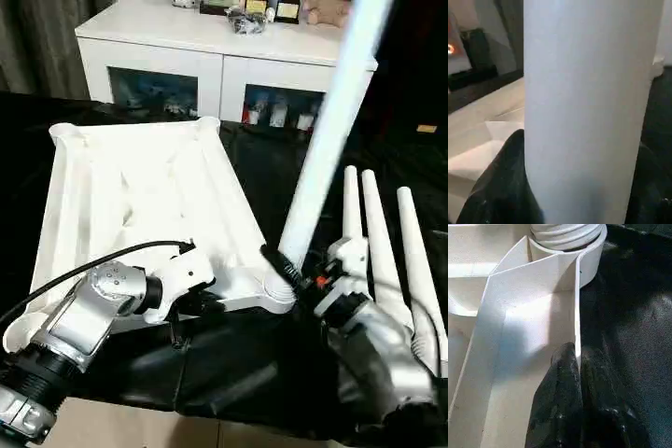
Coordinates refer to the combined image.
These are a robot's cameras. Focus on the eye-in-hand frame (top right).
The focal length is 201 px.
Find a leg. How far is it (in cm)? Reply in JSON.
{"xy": [592, 116], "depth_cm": 5.4}
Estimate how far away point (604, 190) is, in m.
0.063
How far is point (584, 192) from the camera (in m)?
0.062
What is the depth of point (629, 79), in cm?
5.2
